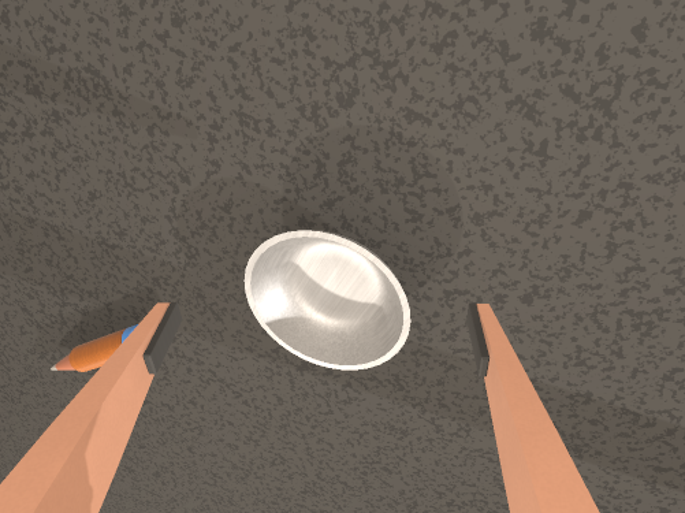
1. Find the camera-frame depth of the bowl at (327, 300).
about 9.7 in
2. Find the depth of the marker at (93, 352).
about 12.4 in
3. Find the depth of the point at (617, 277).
about 7.7 in
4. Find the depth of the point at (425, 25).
about 6.7 in
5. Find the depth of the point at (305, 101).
about 7.8 in
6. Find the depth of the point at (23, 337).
about 14.3 in
